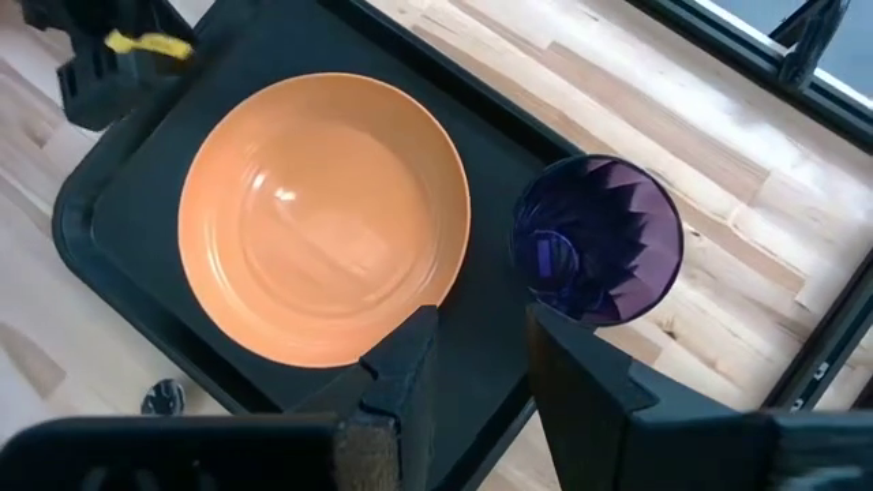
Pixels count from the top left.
For alignment with the tray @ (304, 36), is a rightward move of the end effector required? Yes or no?
No.
Would the jaws have to travel up or down in the wrist-cam image to be aimed directly at the tray?
Up, in the image.
How far must the jaws travel forward to reach the level of the tray in mm?
376 mm more.
